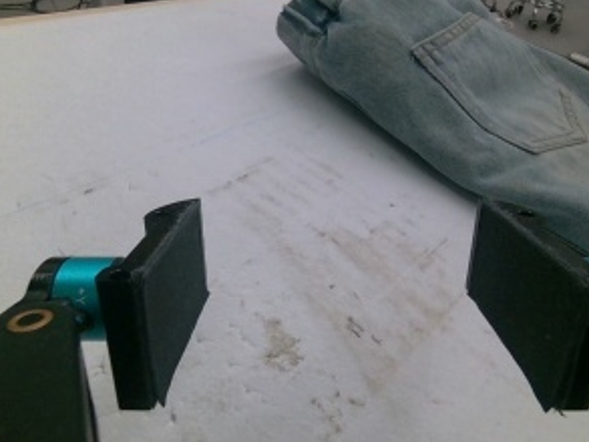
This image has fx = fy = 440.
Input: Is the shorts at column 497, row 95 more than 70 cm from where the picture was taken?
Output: nope
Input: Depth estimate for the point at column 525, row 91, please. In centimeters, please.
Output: 29.6 cm
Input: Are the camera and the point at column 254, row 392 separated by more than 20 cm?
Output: nope
